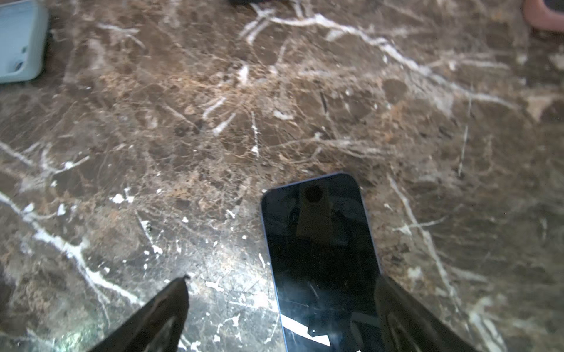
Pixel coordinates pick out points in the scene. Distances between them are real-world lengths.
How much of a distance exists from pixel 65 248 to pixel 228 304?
162 millimetres

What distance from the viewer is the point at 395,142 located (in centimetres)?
13.6

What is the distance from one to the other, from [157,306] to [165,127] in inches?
5.41

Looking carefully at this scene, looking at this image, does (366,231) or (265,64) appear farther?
(265,64)

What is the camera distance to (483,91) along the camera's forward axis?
12.9 cm

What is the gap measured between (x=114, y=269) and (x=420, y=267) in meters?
0.238

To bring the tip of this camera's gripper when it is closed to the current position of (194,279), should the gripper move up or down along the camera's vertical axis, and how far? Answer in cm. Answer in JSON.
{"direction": "down", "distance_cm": 2.7}

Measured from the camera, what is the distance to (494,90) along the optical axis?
128mm

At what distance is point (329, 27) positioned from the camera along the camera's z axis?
149 mm

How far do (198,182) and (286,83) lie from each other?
0.101m

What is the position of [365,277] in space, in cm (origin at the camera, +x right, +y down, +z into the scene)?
(5.7, 6.6, 13.4)

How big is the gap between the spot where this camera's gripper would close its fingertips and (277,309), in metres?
0.063

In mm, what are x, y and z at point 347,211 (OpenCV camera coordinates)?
(46, 24, 139)

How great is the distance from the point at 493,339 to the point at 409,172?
105 mm

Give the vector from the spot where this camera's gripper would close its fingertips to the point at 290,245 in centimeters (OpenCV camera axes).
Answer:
(0.7, -0.3, 4.9)

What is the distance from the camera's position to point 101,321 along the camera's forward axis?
0.550 ft

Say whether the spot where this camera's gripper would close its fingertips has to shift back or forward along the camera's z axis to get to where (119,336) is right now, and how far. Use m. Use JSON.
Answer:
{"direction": "back", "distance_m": 0.033}

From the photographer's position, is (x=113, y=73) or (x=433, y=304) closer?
(x=433, y=304)

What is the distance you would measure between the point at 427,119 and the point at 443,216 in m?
0.061

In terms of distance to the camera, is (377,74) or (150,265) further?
(150,265)

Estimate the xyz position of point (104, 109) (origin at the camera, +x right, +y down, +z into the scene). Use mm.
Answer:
(-163, -56, 181)

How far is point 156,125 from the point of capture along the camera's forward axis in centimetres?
17.0

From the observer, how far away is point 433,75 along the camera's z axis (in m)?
0.135

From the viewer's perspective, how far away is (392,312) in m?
0.081

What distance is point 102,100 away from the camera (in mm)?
182
